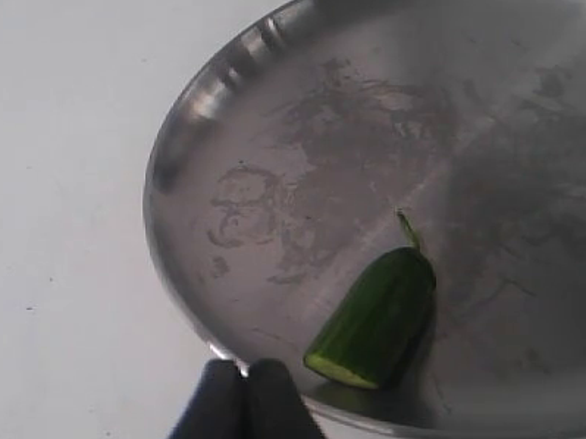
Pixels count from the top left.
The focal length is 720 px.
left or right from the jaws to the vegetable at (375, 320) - right
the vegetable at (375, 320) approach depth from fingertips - 0.08 m
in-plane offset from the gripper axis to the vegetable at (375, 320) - 0.04 m right, then 0.03 m down
